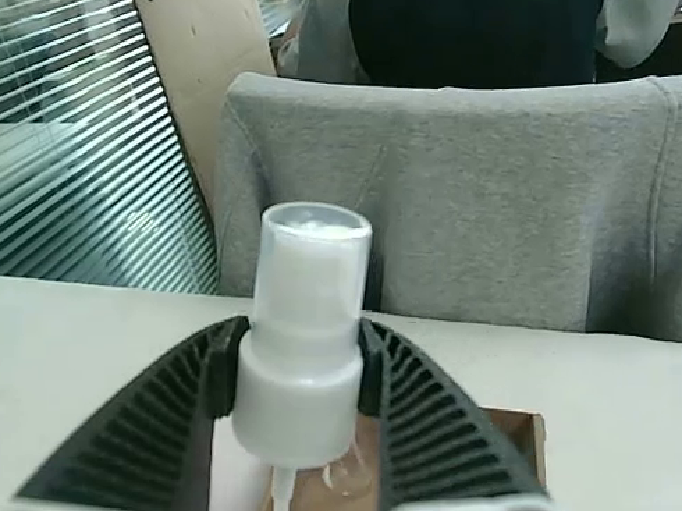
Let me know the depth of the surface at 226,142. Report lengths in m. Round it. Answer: 0.59 meters
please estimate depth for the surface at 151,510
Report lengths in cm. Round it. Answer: 8 centimeters
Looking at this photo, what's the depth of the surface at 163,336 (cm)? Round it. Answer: 61 centimeters
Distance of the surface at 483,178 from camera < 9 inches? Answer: no
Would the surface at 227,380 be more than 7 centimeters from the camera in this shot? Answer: yes
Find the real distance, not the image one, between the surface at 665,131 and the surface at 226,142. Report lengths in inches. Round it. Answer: 15 inches
